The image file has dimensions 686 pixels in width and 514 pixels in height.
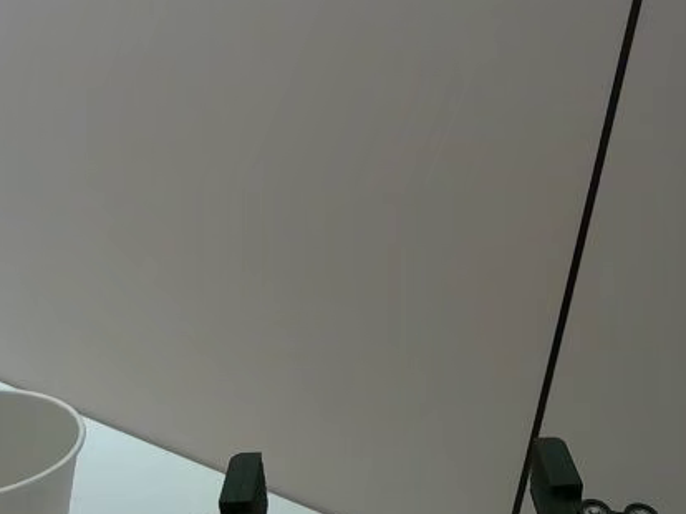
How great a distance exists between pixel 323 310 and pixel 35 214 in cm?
25.0

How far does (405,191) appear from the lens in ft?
1.21

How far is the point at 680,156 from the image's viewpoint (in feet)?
0.99

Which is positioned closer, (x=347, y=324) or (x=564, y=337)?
(x=564, y=337)

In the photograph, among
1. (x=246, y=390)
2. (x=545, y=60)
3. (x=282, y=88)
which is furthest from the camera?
(x=246, y=390)

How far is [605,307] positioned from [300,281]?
0.602ft

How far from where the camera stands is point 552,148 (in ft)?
1.07

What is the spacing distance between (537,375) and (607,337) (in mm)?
44

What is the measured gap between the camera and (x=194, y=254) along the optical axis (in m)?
0.45

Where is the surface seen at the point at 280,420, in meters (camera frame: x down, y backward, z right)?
(0.112, -0.447, -0.042)

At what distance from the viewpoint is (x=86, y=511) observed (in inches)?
17.40

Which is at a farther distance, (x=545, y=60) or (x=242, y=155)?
(x=242, y=155)

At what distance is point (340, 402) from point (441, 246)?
127 mm

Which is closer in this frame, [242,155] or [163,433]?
[242,155]

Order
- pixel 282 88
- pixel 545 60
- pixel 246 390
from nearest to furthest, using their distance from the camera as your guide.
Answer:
pixel 545 60
pixel 282 88
pixel 246 390

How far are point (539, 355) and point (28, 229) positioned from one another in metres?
0.39

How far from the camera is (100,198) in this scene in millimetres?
477

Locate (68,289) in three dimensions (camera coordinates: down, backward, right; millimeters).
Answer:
(25, -511, -209)

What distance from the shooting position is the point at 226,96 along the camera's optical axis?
0.41 metres

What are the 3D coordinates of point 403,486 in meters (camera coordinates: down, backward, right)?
(0.147, -0.413, 0.039)

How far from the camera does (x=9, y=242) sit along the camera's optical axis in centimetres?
52.9

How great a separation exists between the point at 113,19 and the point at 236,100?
0.11 metres

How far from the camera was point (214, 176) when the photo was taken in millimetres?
428
